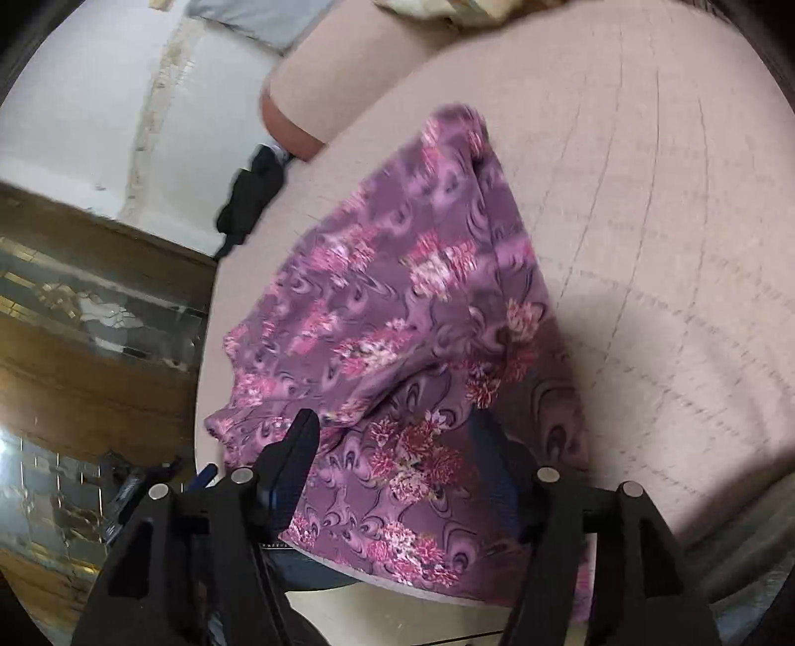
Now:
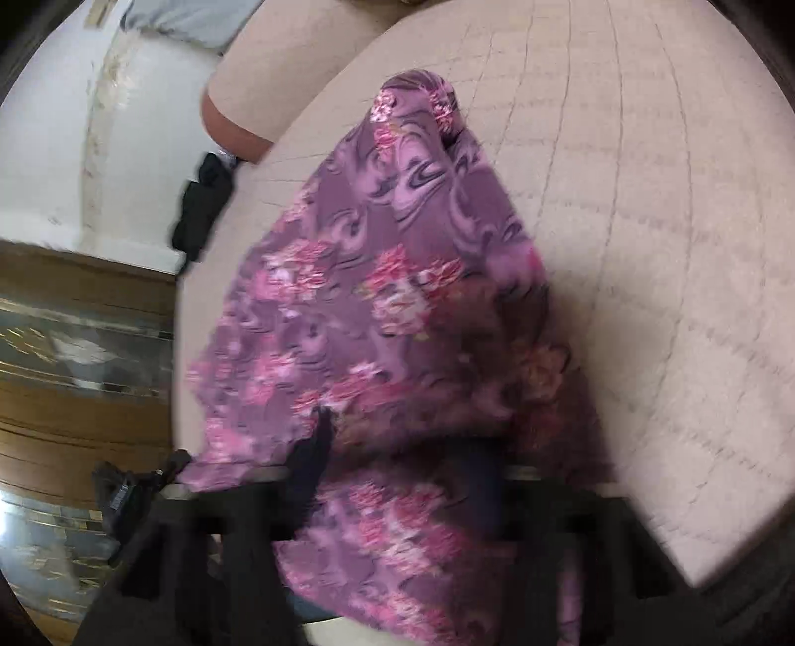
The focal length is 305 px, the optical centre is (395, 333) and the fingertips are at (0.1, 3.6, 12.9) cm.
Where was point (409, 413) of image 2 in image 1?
[428, 344]
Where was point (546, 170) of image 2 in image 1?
[547, 189]
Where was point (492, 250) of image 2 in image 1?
[499, 241]
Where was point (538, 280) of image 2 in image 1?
[529, 262]
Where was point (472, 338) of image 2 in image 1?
[479, 295]
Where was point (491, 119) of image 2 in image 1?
[512, 148]
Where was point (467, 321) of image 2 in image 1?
[476, 283]
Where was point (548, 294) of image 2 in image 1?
[534, 271]
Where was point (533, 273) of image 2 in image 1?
[526, 257]
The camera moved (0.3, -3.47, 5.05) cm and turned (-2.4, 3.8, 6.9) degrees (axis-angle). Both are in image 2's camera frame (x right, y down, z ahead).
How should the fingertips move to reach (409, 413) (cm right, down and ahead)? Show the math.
Match in image 1: (428, 344)
Lens distortion: small
Corrected for the turn = (428, 344) rotated by (2.4, -3.8, -6.9) degrees = (408, 328)
Shift in y = 328 - 413 = -85 px
Pixels from centre = 328 - 333 = -5 px
Depth = (focal length × move down - pixels from centre × move ahead) / shift = (305 × (-3.47) - (-5) × 5.05) / (-85) = (-1058.35 - (-25.25)) / (-85) = -1033.1 / (-85) = 12.2 cm
Right of the camera = (x - centre x) × depth / focal length = (409 - 395) × 12.2 / 305 = 0.6 cm
Down from the camera = (y - centre y) × depth / focal length = (413 - 333) × 12.2 / 305 = 3.2 cm
Offset = (right, down, depth) - fingertips = (0.6, 3.2, 12.2) - (0.1, 3.6, 12.9) = (0.5, -0.4, -0.7) cm
Between the fingers? yes
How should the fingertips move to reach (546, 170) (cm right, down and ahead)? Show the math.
Match in image 1: (547, 189)
Lens distortion: significant, but it mostly cancels in the depth
Corrected for the turn = (547, 189) rotated by (2.4, -3.8, -6.9) degrees = (507, 161)
Shift in x = 507 - 546 = -39 px
Pixels from centre = 507 - 395 = 112 px
Depth = (focal length × move right - pixels from centre × move ahead) / shift = (305 × 0.3 - 112 × 5.05) / (-39) = (91.5 - 565.6) / (-39) = -474.1 / (-39) = 12.2 cm
Right of the camera ≈ 7.5 cm
Down from the camera ≈ -8.1 cm
Offset = (right, down, depth) - fingertips = (7.5, -8.1, 12.2) - (0.1, 3.6, 12.9) = (7.4, -11.7, -0.7) cm
Between the fingers? no
